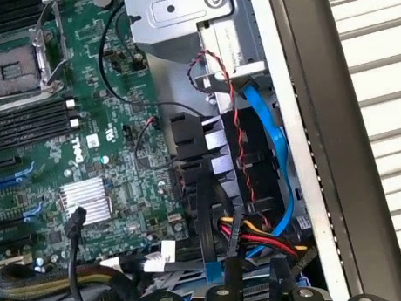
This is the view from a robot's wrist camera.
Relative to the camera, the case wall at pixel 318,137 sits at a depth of 0.195 meters.
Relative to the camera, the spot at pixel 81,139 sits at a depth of 0.376 meters.
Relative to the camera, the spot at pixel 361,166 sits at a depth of 0.190 meters.
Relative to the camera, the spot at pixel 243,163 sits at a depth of 0.257 meters.
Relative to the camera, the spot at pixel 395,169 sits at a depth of 0.358 meters.
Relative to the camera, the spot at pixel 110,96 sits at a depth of 0.378 meters.
